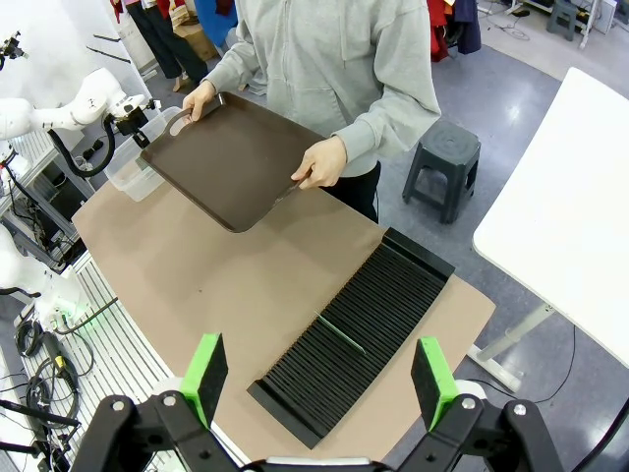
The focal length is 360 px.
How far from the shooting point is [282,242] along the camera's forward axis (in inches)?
34.04

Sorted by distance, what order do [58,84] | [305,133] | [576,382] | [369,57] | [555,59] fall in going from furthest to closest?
[555,59] > [58,84] > [576,382] > [305,133] > [369,57]

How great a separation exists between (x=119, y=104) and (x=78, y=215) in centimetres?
43.9

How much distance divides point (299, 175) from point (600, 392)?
1.755 meters

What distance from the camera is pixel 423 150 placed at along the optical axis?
1.589 metres

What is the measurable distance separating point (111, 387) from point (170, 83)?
9.705ft

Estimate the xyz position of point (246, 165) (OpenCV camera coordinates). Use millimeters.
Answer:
(-150, -180, 749)

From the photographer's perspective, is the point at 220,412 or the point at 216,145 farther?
the point at 216,145

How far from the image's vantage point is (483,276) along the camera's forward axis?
1.631 meters

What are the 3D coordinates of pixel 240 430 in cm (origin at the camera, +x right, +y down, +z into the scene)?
(-15.5, 38.3, 65.7)

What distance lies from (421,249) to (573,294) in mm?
414

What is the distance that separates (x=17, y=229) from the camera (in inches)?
62.31

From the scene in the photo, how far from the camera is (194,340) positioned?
0.770 m

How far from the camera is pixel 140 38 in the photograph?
2.759 m

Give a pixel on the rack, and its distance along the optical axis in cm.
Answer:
[373, 316], 72.1 cm

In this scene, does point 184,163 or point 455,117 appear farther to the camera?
point 455,117

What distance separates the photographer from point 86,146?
2682 millimetres

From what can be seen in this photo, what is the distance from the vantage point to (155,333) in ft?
2.593
